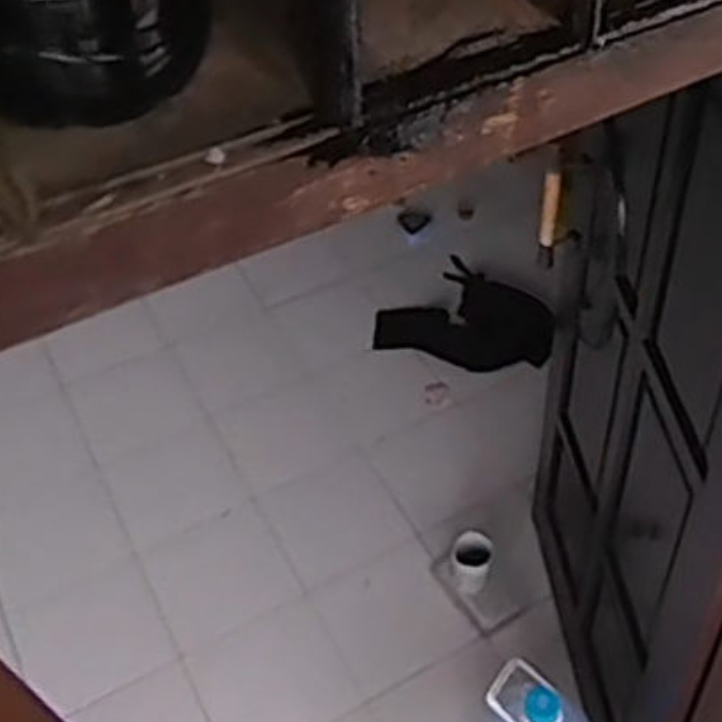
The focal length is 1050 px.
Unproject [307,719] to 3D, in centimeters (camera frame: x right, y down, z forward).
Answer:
(-10.3, 75.3, 239.8)

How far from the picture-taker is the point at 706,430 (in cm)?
142.8

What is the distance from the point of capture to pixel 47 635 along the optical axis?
7.697ft

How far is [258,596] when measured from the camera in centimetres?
254.4

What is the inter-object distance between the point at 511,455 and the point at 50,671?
1117mm

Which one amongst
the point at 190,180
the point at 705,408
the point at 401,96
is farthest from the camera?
the point at 705,408

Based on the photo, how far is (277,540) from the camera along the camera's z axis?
8.692 feet

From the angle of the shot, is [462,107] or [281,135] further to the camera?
[462,107]

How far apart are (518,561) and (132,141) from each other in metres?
2.329

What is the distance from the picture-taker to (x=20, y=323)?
0.335m

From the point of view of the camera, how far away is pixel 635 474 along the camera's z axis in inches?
89.37

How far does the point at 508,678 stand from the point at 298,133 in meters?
1.723

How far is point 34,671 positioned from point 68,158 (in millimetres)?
2142

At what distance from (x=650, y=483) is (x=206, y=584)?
1029 mm

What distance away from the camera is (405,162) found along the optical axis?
1.204 feet

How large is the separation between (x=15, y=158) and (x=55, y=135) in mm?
14

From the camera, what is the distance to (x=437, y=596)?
264.7 centimetres

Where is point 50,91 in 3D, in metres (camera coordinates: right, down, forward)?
(-0.095, -0.084, 0.327)

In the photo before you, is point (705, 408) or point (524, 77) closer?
point (524, 77)

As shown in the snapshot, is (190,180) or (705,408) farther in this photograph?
(705,408)

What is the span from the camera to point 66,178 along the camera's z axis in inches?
12.78

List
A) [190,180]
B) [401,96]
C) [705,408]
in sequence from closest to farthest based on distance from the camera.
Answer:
[190,180], [401,96], [705,408]

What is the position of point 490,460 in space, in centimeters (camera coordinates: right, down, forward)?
(32.6, 24.0, 264.3)
